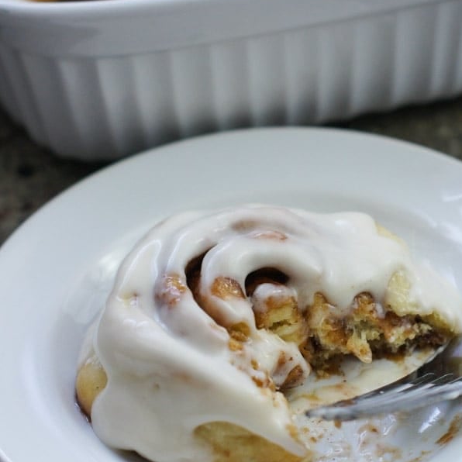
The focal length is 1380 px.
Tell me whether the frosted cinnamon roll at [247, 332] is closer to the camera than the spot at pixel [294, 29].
Yes.
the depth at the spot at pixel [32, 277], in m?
0.389 m.
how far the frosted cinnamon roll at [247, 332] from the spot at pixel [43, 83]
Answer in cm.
13.0 cm.
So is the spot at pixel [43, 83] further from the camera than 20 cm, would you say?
Yes.
